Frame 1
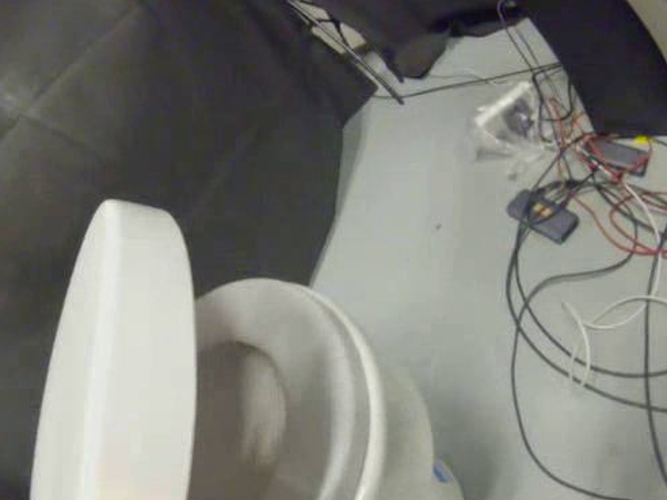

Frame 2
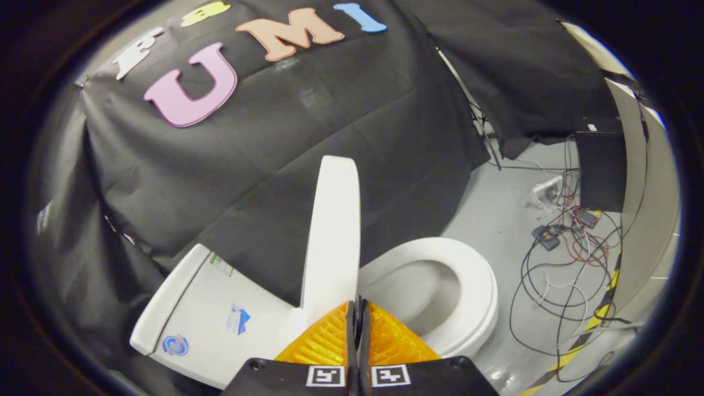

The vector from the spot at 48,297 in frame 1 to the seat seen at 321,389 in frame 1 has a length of 545 millimeters.
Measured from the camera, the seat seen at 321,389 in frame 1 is 236 millimeters away.
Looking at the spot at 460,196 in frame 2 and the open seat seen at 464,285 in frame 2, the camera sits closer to the open seat seen at 464,285 in frame 2.
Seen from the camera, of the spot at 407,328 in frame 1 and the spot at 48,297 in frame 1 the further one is the spot at 407,328 in frame 1.
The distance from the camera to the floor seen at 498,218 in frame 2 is 814 millimeters.
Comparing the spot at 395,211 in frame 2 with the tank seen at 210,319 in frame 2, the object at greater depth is the spot at 395,211 in frame 2.
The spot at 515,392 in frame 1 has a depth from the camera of 551 millimeters.
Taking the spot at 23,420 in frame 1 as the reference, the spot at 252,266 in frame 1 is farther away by 312 millimeters.
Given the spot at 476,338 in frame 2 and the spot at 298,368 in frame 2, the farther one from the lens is the spot at 476,338 in frame 2.
